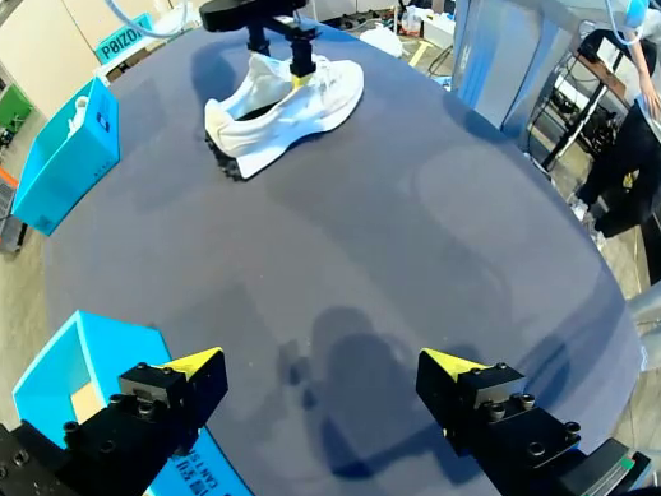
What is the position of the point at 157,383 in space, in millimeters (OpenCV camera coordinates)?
(-51, 40, 60)

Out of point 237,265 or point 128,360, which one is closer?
point 128,360

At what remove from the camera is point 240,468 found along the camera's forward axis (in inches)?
9.17

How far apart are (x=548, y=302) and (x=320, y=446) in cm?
34.7

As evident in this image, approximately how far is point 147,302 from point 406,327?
0.352 metres

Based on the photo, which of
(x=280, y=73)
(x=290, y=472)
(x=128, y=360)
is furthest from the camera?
(x=280, y=73)

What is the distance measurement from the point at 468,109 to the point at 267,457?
0.631 m

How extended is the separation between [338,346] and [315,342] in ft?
0.086

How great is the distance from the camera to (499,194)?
0.342 m

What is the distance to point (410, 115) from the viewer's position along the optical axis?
407 mm

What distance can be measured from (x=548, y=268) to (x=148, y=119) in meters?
0.844

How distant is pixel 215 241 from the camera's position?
0.346 metres

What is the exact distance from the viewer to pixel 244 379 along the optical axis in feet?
0.911

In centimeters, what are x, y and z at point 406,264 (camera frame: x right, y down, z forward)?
(9.1, 2.0, 31.5)

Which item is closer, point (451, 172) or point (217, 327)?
point (217, 327)

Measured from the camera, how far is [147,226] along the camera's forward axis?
1.204 feet

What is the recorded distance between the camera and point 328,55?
501 mm

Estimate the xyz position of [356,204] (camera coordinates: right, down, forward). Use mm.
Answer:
(34, -57, 349)

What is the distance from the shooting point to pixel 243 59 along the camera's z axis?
534mm

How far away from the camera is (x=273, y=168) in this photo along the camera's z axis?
382 mm

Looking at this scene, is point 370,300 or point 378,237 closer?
point 370,300

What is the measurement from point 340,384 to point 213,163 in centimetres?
37.6

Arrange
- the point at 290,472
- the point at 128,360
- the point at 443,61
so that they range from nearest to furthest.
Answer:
the point at 128,360 < the point at 290,472 < the point at 443,61
